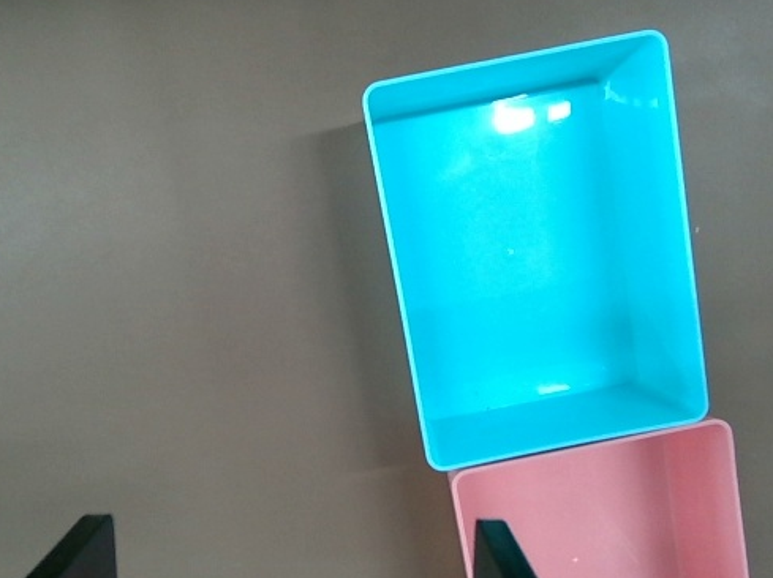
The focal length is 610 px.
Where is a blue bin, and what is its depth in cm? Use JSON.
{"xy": [528, 169], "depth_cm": 58.1}
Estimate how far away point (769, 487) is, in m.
0.621
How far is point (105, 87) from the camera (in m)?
0.570
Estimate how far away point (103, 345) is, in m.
0.599
